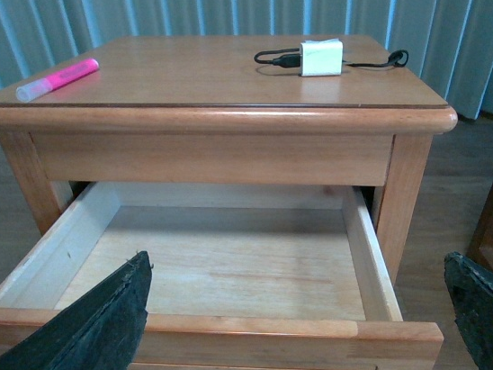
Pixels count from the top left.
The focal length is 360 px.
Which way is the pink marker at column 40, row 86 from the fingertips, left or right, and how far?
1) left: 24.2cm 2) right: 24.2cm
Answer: 1
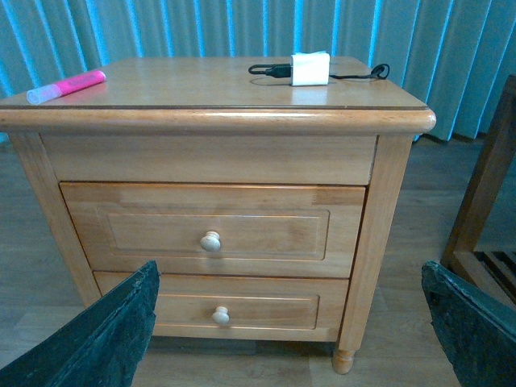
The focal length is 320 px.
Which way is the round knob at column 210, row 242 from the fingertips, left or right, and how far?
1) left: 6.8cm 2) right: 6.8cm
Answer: 1
